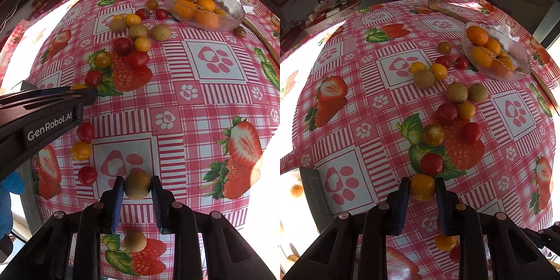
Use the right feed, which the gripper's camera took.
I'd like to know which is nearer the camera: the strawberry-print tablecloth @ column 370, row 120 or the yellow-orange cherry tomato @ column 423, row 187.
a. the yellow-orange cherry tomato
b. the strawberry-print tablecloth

a

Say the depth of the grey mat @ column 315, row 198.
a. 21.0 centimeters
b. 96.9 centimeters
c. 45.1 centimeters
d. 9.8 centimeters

d

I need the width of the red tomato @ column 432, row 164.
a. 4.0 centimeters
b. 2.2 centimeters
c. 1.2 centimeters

b

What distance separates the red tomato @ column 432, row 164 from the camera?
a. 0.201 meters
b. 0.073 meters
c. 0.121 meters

c

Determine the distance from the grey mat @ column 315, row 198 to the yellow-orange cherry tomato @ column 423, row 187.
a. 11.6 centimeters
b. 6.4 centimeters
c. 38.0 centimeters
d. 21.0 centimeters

a

